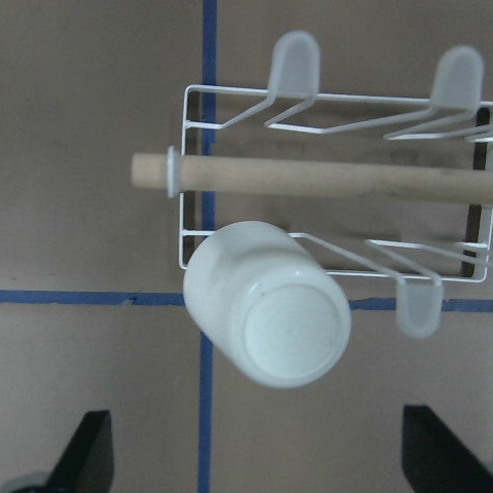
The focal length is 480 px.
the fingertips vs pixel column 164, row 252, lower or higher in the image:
lower
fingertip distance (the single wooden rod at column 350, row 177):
0.09 meters
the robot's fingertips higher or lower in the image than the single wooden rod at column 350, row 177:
lower
